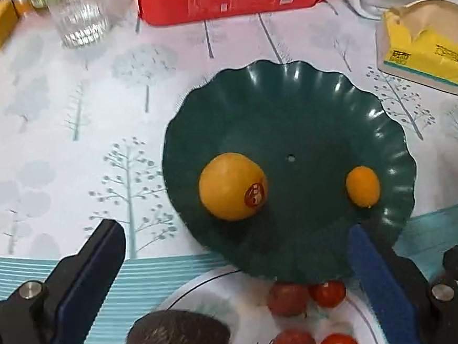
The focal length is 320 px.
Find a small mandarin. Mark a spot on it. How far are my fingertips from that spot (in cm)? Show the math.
Where the fingertips would meet: pixel (232, 222), depth ≈ 13.1 cm
Small mandarin: pixel (363, 186), depth ≈ 26.5 cm
Ahead = object depth - fingertip depth = 26.5 - 13.1 = 13.4 cm
Right of the fingertips ≈ 11.4 cm
Down from the fingertips ≈ 0.7 cm
Straight-line distance = sqrt(ahead^2 + right^2 + down^2) = sqrt(13.4^2 + 11.4^2 + 0.7^2) = 17.6 cm
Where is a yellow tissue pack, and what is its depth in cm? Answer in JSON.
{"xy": [427, 50], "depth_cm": 35.7}
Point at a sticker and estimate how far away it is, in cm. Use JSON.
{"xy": [255, 195], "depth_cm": 24.5}
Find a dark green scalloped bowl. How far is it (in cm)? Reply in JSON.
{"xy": [288, 103], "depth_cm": 34.9}
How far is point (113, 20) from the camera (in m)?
0.459
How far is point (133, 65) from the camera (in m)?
0.395
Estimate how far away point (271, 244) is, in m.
0.256
